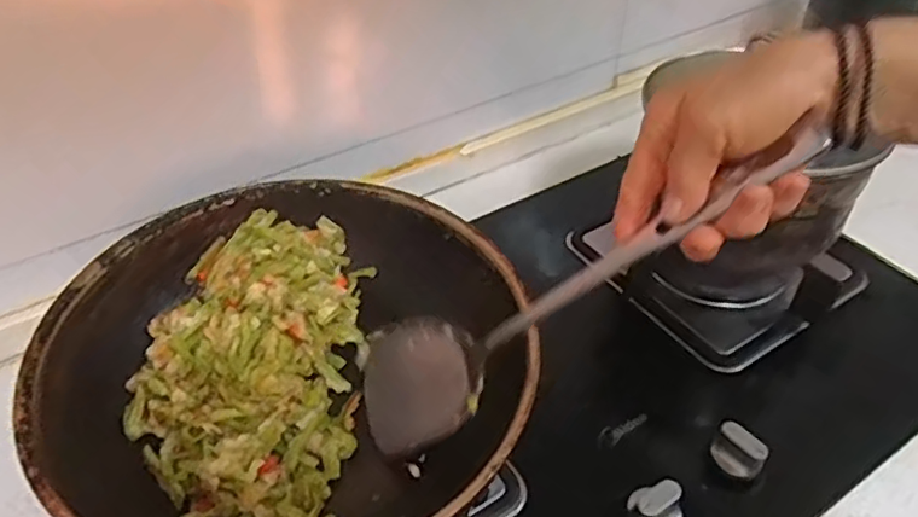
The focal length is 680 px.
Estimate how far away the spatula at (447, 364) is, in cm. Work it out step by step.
Endpoints: (364, 377), (831, 145)
Physical size ≈ 31.5 cm
Size in pixels = sqrt((831 - 364)^2 + (377 - 145)^2) = 521 px
Distance from the camera = focal length * physical size / size in pixels = 680 * 31.5 / 521 = 41.1 cm
